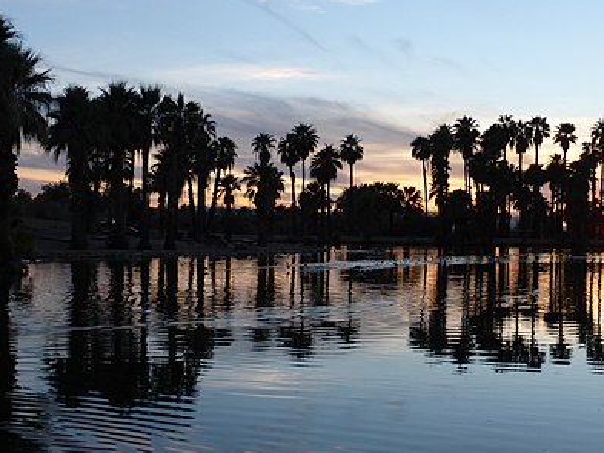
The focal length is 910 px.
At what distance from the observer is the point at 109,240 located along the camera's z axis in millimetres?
76905

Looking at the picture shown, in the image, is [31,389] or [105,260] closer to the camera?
[31,389]

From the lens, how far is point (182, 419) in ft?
39.3

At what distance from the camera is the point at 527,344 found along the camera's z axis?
2150 cm

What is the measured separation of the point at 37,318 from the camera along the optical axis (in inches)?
981

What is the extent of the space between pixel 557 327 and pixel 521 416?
532 inches

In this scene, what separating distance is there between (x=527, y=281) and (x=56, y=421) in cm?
3976

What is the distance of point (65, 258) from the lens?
204 feet

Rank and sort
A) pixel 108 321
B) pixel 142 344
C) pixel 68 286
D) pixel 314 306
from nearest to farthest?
pixel 142 344, pixel 108 321, pixel 314 306, pixel 68 286

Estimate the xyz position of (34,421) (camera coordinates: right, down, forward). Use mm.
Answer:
(-3447, 2516, 11609)

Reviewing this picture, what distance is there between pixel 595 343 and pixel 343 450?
13223mm

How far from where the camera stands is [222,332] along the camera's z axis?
22728 mm

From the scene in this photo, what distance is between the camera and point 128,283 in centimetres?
4074

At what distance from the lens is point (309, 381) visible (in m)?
15.4

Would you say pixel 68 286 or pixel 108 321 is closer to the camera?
pixel 108 321

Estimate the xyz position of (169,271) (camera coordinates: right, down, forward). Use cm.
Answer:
(-776, 262, 5315)

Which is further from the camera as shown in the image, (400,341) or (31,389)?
(400,341)

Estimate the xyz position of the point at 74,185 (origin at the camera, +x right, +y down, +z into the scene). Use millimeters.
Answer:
(-16946, -3078, 67655)

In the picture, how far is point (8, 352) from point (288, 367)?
578 centimetres

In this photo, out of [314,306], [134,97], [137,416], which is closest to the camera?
[137,416]

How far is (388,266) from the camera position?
63.9 meters

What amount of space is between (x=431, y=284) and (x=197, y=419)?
109 ft

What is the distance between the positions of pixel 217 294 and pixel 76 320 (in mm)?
11623
